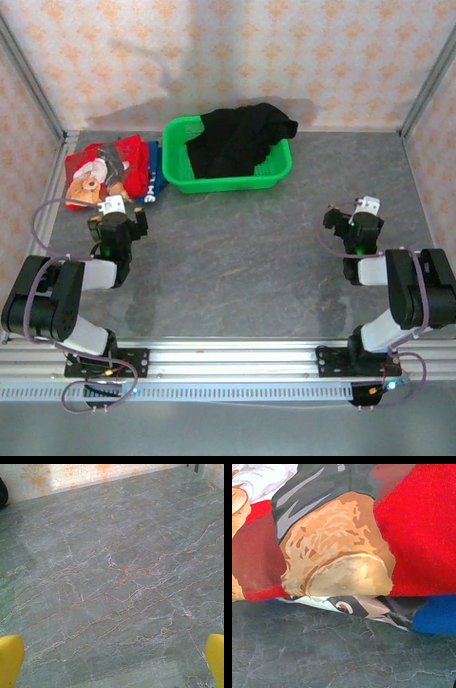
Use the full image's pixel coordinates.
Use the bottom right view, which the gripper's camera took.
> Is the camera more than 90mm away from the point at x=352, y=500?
Yes
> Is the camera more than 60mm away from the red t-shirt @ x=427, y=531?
Yes
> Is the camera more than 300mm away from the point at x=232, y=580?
No
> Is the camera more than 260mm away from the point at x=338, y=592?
No
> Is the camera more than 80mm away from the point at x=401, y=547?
Yes
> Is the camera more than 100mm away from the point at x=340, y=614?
Yes
